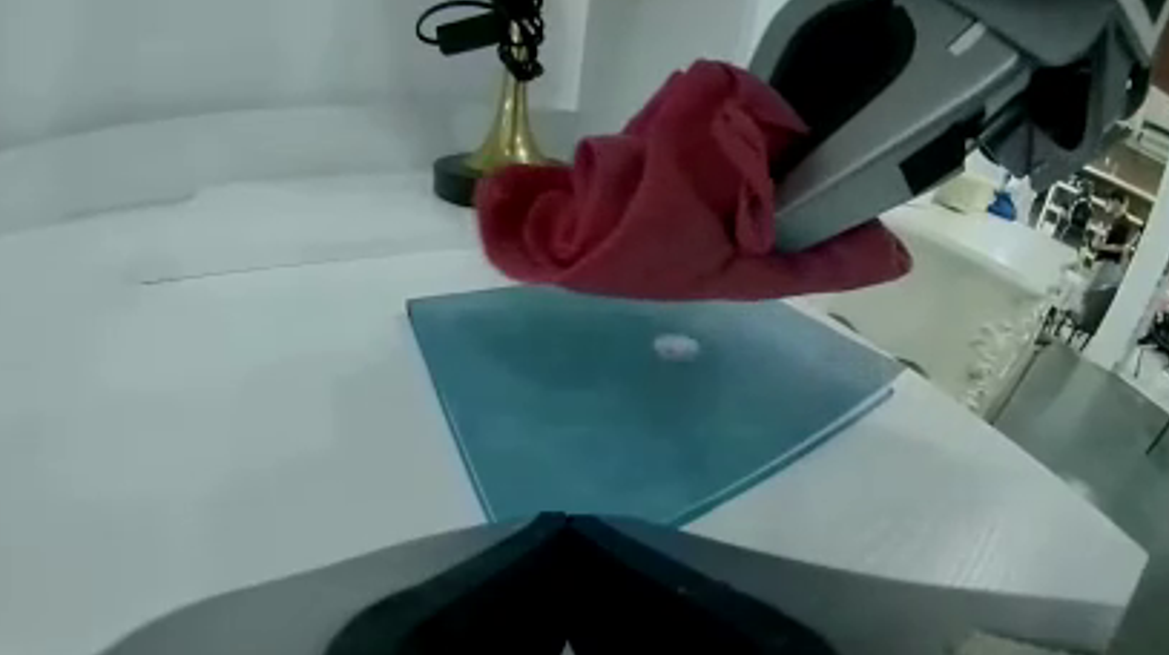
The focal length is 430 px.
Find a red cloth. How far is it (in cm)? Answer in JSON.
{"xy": [662, 211], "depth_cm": 10.8}
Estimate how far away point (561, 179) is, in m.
0.12
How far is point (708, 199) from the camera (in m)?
0.11
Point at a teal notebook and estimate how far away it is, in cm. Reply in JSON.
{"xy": [587, 406], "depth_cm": 15.3}
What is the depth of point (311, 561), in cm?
9.1
